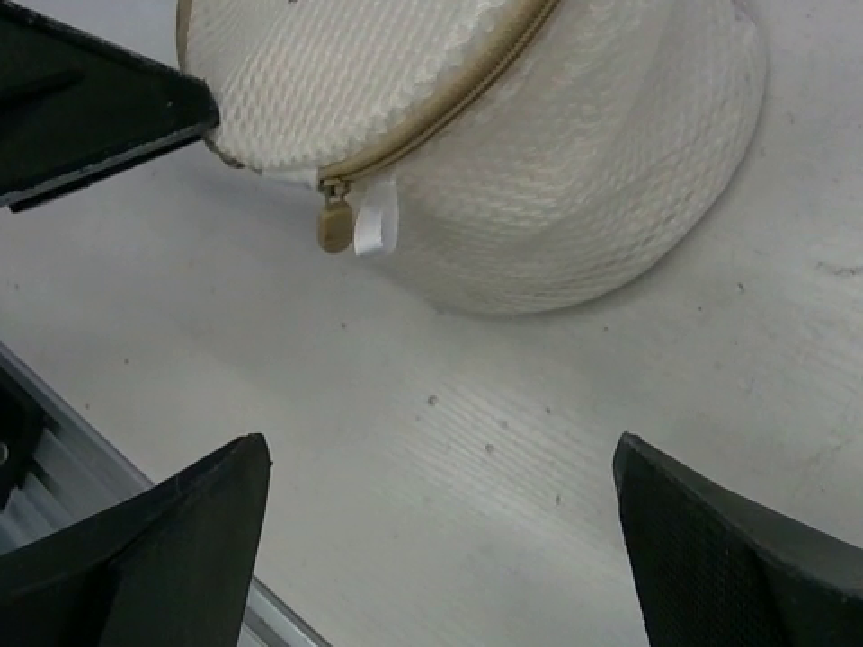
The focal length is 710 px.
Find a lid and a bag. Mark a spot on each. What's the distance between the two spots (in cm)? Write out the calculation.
Lid: pixel (329, 15), depth ≈ 17.5 cm
Bag: pixel (522, 83), depth ≈ 16.1 cm
Offset in the image plane ≈ 5.1 cm
Depth offset = 17.5 - 16.1 = 1.4 cm
Total distance = √(offset in the image plane² + depth offset²) = √(5.1² + 1.4²) = 5.3 cm
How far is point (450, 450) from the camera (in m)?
0.280
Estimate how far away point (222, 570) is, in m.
0.118
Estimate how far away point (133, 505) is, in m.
0.103
